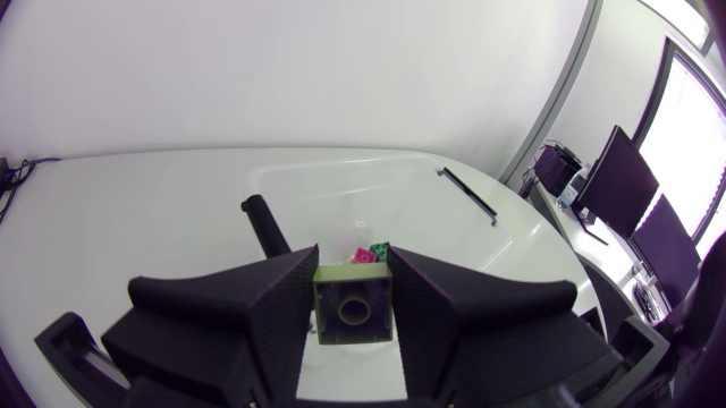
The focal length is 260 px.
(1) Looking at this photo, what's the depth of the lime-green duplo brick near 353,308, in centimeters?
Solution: It's 9.6 cm away.
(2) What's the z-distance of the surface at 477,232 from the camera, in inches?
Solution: Depth: 12.9 in.
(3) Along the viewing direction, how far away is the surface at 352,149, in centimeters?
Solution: Looks like 71.1 cm.
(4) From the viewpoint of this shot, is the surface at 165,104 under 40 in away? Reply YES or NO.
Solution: YES
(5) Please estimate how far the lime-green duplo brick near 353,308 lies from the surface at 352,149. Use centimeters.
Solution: Roughly 63.3 cm in a straight line.
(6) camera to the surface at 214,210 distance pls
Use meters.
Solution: I'd estimate 0.391 m.
